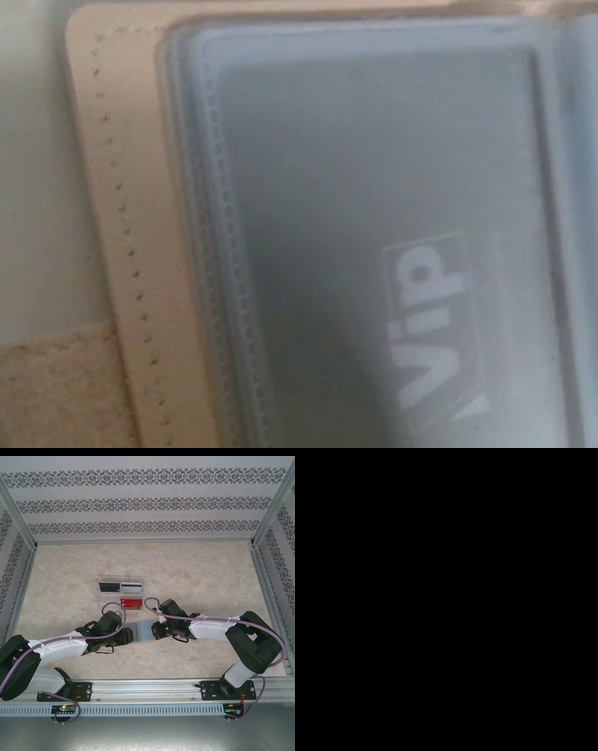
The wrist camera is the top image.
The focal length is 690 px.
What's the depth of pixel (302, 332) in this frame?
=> 9.9 cm
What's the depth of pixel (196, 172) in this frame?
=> 9.5 cm
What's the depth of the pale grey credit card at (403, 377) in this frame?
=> 10.4 cm
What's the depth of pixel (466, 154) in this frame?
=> 10.7 cm
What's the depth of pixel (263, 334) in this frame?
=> 9.7 cm
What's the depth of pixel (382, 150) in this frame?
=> 10.3 cm
